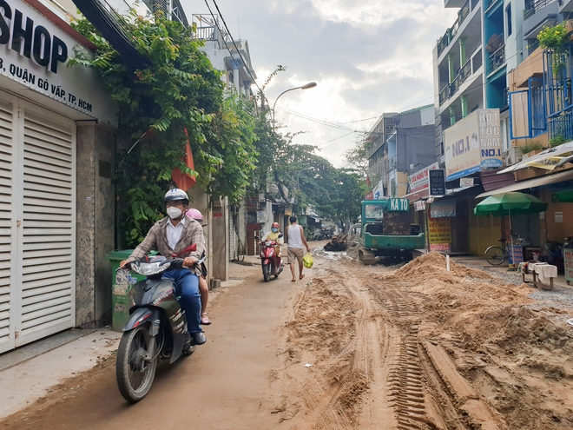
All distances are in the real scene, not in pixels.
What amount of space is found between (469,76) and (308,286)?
16.1 meters

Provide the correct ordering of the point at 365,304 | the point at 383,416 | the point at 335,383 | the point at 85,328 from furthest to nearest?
1. the point at 365,304
2. the point at 85,328
3. the point at 335,383
4. the point at 383,416

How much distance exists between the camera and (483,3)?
1739 centimetres

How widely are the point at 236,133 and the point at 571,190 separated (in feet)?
25.5

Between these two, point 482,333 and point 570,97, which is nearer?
point 482,333

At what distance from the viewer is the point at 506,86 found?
54.0 feet

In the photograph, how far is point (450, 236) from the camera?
18547mm

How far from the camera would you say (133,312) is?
3480mm

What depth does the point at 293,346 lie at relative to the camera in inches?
185

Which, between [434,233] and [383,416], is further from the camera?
[434,233]

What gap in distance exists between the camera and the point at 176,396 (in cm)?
332

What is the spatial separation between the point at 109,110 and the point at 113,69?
26.3 inches

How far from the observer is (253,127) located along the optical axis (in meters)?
8.84

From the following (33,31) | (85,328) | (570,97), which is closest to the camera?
(33,31)

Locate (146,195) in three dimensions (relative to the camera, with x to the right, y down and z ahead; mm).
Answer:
(-2239, -319, 5973)

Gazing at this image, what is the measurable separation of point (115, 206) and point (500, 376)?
566 centimetres

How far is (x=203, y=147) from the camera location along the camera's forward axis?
7.24m

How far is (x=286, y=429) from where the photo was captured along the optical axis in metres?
2.74

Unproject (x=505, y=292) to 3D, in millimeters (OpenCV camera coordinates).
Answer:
(4201, 1481, 7168)

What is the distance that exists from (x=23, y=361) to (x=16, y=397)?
0.96 meters

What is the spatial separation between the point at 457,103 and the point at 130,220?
69.7 ft

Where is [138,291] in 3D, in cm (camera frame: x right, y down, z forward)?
(-144, 74, 364)

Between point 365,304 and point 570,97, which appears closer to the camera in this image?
point 365,304
